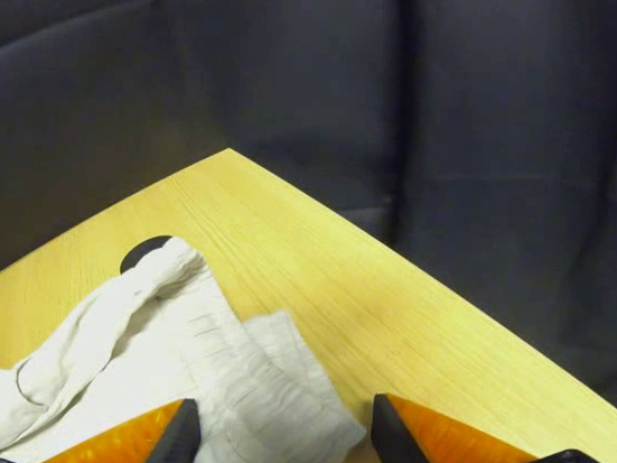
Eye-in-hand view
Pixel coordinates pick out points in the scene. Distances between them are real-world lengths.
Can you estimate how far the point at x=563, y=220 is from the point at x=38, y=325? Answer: ~59.1 cm
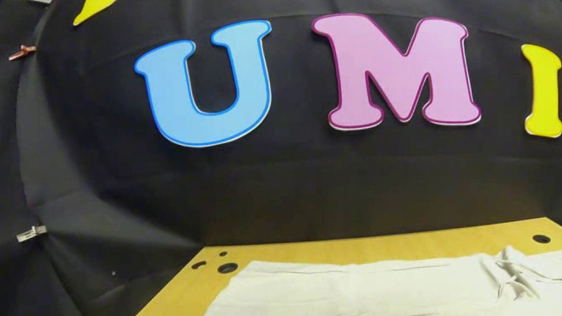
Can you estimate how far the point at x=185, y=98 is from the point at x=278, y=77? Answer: ~21.1 cm
